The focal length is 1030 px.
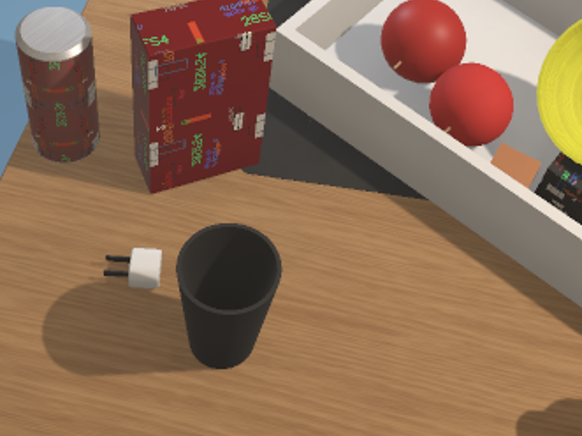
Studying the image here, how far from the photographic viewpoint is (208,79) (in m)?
0.75

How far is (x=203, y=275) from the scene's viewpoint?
0.74 m

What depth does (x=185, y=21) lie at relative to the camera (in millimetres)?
721

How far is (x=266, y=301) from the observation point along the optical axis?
2.238 ft

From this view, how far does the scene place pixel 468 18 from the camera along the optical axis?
0.98 metres

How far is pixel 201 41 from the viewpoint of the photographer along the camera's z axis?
713 millimetres
